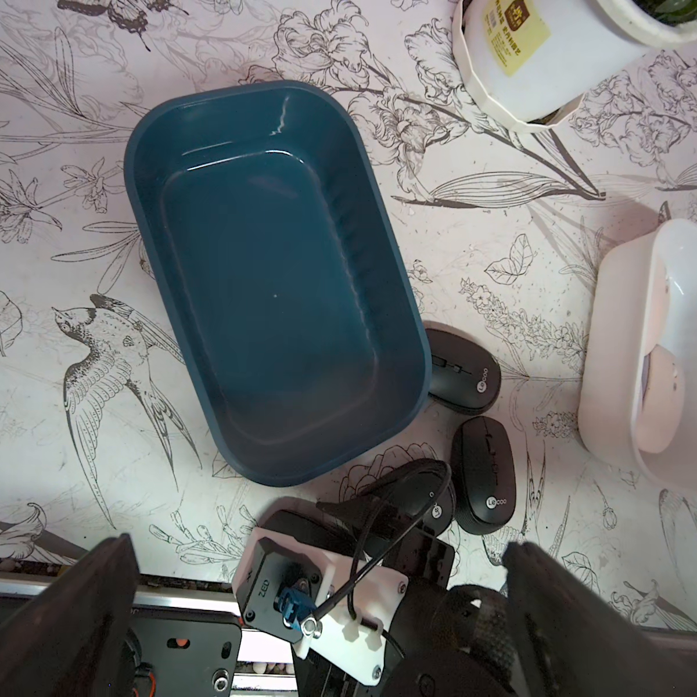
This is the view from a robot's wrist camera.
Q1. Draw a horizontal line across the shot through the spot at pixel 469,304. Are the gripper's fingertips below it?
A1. Yes.

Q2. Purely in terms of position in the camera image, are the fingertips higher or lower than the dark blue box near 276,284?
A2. Lower.

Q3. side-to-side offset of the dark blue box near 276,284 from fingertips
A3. 3.7 cm to the left.

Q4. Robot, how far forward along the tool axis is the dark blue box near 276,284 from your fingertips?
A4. 24.5 cm.

